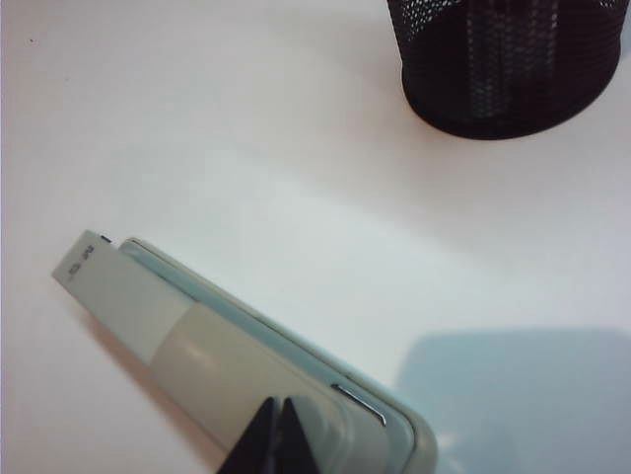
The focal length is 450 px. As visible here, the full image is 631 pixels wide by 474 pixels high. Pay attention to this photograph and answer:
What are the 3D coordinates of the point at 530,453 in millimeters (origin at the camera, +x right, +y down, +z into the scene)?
(58, 60, 124)

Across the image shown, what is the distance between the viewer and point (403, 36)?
167mm

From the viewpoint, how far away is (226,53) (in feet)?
0.827

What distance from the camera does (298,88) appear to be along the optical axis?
0.721ft

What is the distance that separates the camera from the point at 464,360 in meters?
0.140

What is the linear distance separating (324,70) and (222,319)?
140 millimetres

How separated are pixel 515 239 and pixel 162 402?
0.142m

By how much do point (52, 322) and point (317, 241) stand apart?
0.438ft

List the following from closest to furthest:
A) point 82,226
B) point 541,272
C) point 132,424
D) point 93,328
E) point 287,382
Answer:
point 287,382
point 541,272
point 132,424
point 93,328
point 82,226

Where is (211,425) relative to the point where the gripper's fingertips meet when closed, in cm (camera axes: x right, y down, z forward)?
(-1.9, 1.1, 1.8)

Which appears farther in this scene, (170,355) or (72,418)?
(72,418)

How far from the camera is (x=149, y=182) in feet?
0.749

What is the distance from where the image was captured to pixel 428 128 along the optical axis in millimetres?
183

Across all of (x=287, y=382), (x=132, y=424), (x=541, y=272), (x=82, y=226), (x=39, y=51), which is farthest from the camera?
(x=39, y=51)

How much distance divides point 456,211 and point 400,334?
49 mm

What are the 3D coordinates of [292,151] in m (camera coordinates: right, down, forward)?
(-0.013, -0.038, 0.203)

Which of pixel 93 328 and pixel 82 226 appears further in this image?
pixel 82 226

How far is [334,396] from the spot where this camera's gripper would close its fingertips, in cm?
1.7

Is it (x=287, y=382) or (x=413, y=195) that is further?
(x=413, y=195)

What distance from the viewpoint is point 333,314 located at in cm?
16.2

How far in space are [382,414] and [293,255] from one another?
2.75 inches

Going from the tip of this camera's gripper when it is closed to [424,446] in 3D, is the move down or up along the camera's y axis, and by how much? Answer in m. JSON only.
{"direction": "down", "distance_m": 0.025}

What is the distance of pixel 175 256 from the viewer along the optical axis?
20.1cm

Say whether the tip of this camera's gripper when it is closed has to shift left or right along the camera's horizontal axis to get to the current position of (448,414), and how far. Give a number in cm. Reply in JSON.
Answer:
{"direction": "right", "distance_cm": 4.7}

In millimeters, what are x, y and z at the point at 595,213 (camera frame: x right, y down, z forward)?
(89, -7, 146)

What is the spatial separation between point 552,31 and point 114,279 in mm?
165

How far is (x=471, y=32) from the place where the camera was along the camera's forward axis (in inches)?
5.68
